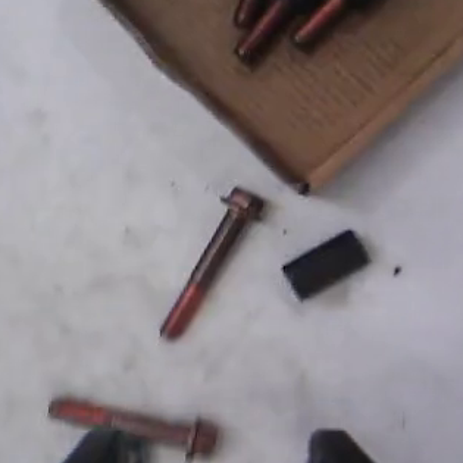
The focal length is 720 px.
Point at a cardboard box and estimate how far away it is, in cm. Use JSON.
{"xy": [375, 84], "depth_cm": 30.5}
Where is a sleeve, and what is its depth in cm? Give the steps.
Position in the image: (324, 265)
Endpoints: (291, 285), (362, 243)
Apparent size = √((362 - 291)² + (285 - 243)²) = 82 px
Real size ≈ 3.3 cm
Depth = focal length · real size / apparent size = 720 · 3.3 / 82 = 29.0 cm
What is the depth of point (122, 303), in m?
0.318
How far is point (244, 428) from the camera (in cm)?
31.3
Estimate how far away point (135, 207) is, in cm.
31.7
